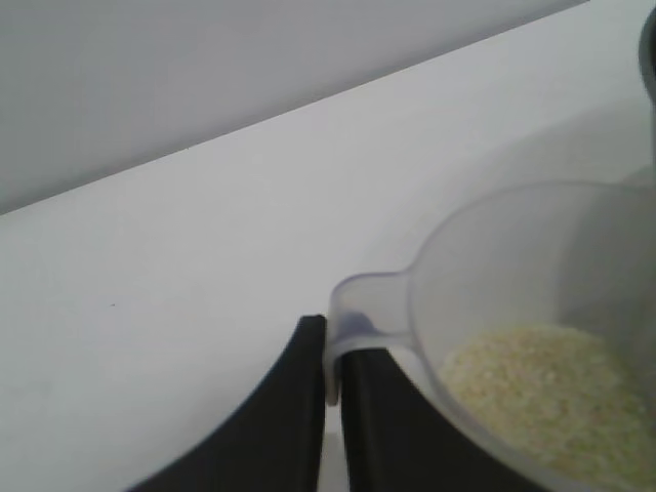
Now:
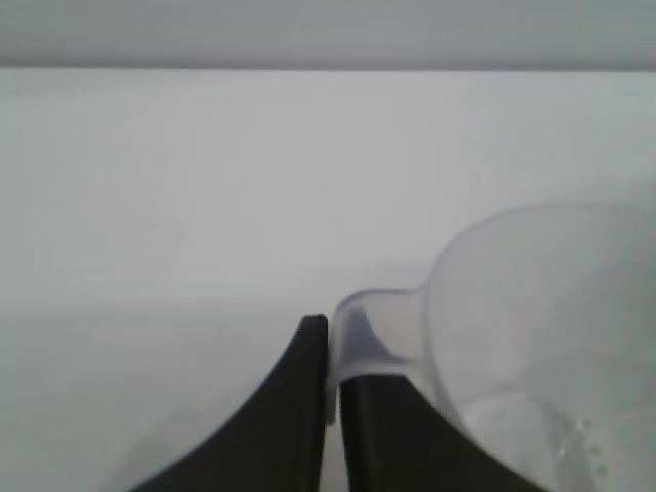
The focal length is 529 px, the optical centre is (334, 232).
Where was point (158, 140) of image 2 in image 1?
[12, 303]
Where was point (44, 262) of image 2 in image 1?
out of view
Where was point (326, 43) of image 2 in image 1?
[167, 135]
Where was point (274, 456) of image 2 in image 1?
on the gripper
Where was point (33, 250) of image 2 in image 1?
out of view
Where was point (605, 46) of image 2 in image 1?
[430, 40]
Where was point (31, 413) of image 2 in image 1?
out of view
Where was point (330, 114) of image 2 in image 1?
[185, 205]
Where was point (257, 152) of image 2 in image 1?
[117, 275]
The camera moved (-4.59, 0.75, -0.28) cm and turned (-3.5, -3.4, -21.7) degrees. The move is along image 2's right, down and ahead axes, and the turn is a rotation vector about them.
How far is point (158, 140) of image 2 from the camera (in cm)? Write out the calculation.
Same point in image 1: (12, 303)
Lens distortion: small
With the camera's turn undone = (12, 303) rotated by (3.5, 3.4, 21.7) degrees = (55, 155)
Disparity in x = 55 - 158 = -103 px
Pixels from centre = 55 - 334 = -279 px
Depth = (focal length * move right - pixels from centre * move ahead) / disparity = (529 * (-4.59) - (-279) * (-0.28)) / (-103) = (-2428.11 - 78.12) / (-103) = -2506.23 / (-103) = 24.3 cm
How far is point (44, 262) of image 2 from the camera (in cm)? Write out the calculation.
Same point in image 1: out of view, so can't triangulate
Estimated depth ~ 18.8 cm
